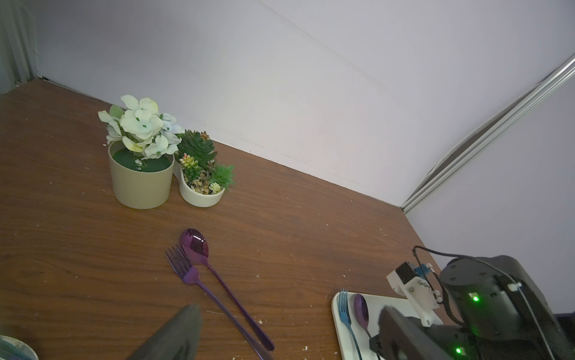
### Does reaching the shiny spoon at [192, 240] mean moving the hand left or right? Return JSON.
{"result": "left"}

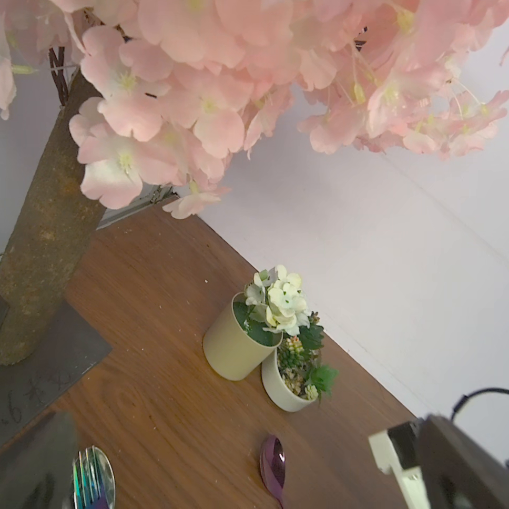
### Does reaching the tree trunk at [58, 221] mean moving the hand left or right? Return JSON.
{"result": "left"}

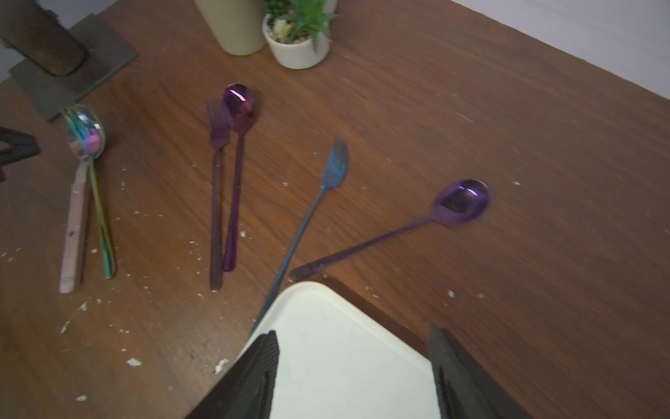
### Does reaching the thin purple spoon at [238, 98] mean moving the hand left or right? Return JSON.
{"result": "left"}

